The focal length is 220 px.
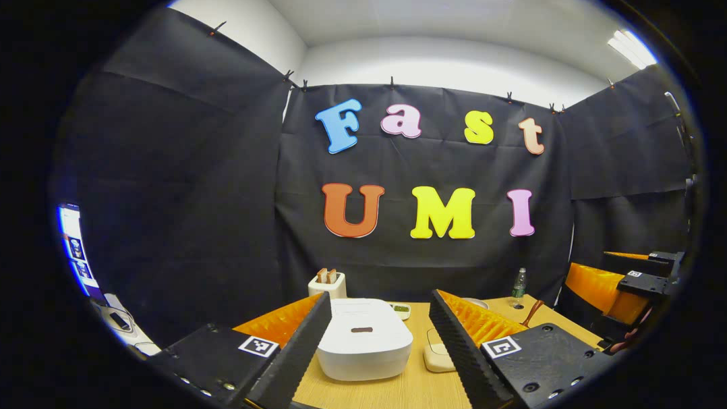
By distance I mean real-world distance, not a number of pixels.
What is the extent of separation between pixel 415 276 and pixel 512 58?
2.262 metres

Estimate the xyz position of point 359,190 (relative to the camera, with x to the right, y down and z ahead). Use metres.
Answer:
(-0.022, -0.076, 1.049)

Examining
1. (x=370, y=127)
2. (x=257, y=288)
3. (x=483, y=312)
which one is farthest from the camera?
(x=370, y=127)

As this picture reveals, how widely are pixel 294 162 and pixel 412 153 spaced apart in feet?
1.989

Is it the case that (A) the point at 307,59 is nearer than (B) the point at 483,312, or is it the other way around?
(B) the point at 483,312

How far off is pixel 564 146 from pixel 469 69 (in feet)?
3.250

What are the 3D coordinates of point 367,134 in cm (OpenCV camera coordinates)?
(1.6, -41.0, 106.3)

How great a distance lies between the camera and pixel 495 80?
3.856ft

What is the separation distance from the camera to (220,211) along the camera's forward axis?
2.424 ft

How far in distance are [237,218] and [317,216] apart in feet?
1.289

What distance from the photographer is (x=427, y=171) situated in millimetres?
1018

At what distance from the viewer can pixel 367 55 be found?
1334 millimetres

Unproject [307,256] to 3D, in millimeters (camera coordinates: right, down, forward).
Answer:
(-281, 293, 1018)

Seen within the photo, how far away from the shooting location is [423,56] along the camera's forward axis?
128.2 centimetres

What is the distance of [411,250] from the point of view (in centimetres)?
99.2

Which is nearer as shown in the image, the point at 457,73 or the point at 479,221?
the point at 479,221

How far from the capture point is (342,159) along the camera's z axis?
3.511ft

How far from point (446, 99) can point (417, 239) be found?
890 mm

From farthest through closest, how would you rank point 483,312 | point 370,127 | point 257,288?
point 370,127 > point 257,288 > point 483,312

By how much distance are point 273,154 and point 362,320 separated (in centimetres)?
92.9

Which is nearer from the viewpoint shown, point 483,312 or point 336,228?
point 483,312

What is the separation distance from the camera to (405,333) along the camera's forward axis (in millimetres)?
375

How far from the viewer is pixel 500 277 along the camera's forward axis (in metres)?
0.906
